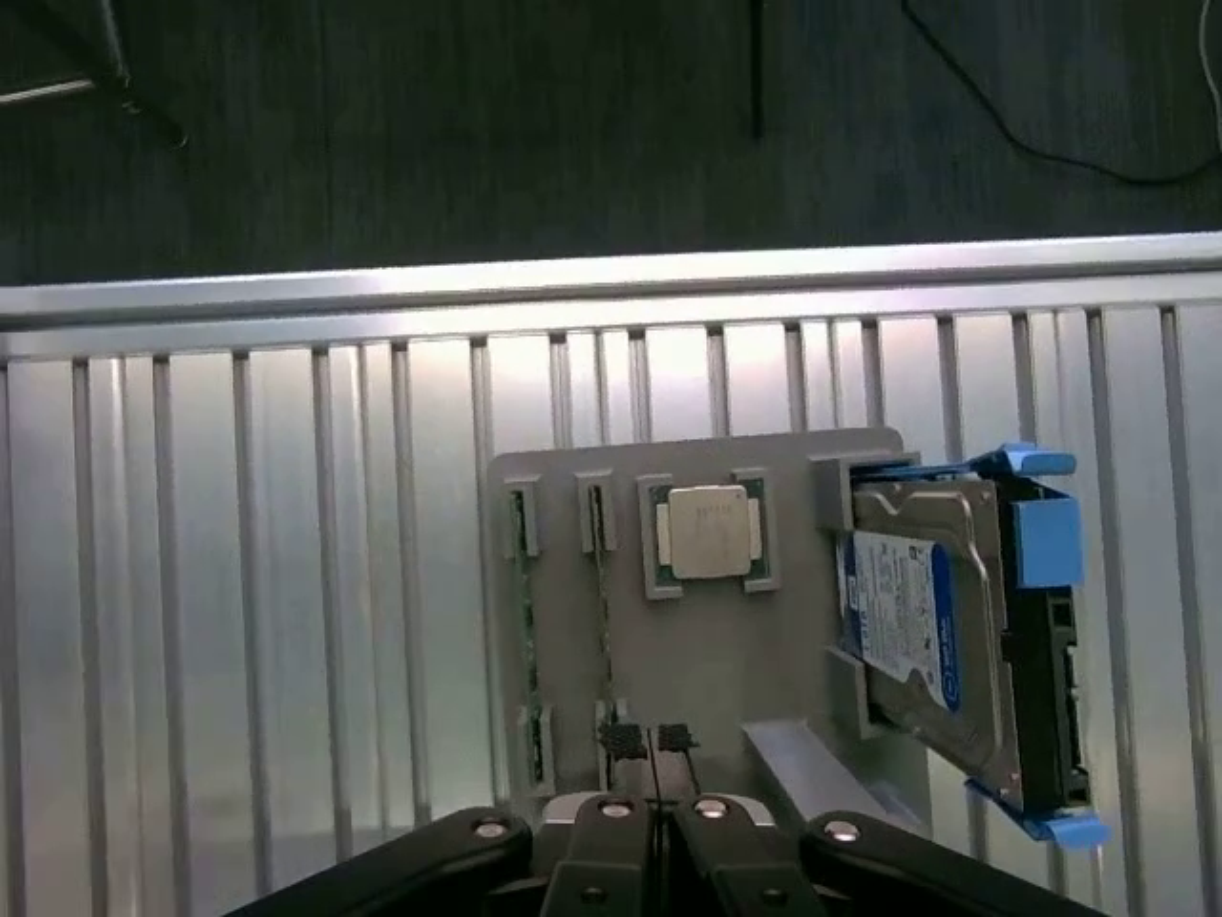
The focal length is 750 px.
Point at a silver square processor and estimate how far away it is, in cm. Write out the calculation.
Pixel: (711, 516)
Edge pixels: (659, 534), (751, 530)
Apparent size = sqrt((751 - 659)^2 + (534 - 530)^2) = 92 px
Physical size: about 4.4 cm
Depth = focal length * physical size / apparent size = 750 * 4.4 / 92 = 35.9 cm
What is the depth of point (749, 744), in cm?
36.1
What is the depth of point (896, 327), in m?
0.387
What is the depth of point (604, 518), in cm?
34.7
